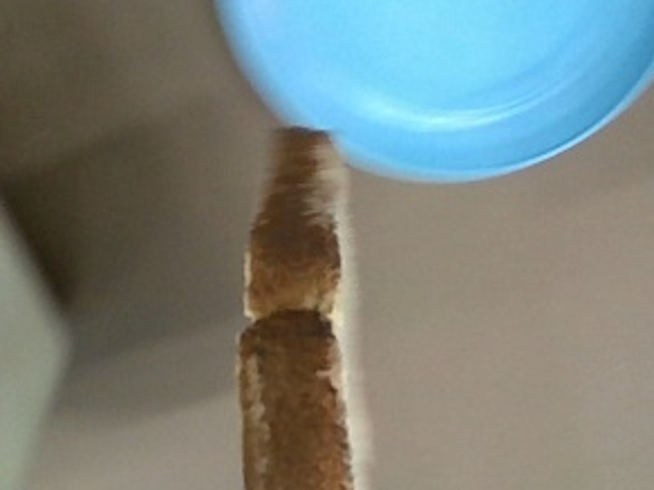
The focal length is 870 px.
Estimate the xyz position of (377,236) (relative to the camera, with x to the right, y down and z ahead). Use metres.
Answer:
(0.026, -0.005, 0.442)

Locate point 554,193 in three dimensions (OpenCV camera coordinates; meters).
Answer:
(0.115, -0.026, 0.432)

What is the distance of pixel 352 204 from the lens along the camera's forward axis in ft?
1.419

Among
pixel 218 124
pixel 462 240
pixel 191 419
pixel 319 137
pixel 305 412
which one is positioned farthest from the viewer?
pixel 191 419

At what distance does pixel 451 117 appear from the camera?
40.1 cm

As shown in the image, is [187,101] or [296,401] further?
[187,101]

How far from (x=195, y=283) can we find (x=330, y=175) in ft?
0.969

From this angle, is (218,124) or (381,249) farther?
(381,249)

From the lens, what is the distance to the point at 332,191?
0.166 m

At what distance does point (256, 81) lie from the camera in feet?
1.306

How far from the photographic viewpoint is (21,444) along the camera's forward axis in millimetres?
381

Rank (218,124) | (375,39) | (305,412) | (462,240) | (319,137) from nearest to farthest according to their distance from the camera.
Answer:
(305,412)
(319,137)
(375,39)
(218,124)
(462,240)

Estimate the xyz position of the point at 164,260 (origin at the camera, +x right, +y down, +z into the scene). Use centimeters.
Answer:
(-8.2, 0.8, 44.5)

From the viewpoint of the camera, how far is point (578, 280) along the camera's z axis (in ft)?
1.506

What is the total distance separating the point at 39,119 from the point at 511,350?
0.274 metres

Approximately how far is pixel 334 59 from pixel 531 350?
0.672 feet

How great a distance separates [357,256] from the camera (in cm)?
44.8

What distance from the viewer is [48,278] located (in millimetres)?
448

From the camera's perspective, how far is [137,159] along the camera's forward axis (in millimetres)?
417

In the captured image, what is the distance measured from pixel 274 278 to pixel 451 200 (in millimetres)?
284

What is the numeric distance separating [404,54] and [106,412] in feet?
0.861

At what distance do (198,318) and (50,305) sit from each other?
7.4 centimetres
